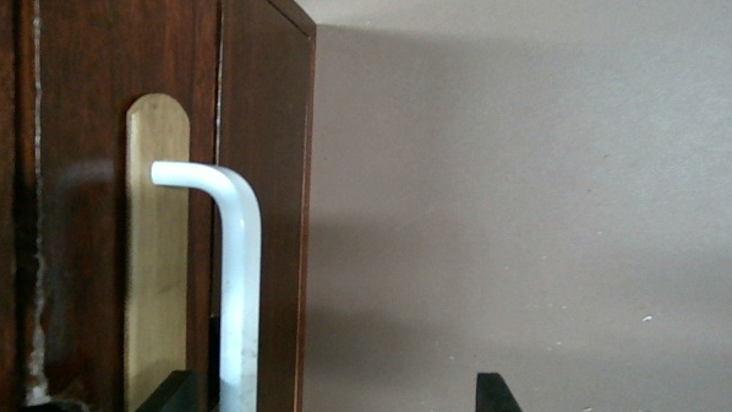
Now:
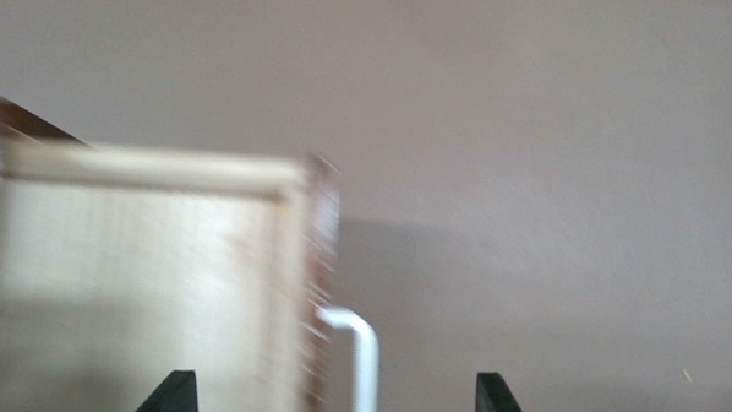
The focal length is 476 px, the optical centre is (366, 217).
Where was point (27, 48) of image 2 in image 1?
out of view
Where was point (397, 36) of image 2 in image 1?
out of view
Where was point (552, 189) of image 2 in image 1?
out of view
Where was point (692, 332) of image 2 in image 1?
out of view
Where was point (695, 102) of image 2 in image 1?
out of view
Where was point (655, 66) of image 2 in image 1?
out of view
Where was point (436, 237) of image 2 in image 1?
out of view
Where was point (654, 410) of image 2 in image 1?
out of view
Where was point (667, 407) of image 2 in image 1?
out of view
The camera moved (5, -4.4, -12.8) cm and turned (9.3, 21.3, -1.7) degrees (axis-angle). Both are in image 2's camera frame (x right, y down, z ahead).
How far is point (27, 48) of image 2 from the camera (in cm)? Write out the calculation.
Match in image 1: out of view, so can't triangulate
Depth ≈ 40.0 cm
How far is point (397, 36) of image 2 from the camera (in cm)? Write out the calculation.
Match in image 1: out of view, so can't triangulate
Depth ≈ 44.7 cm
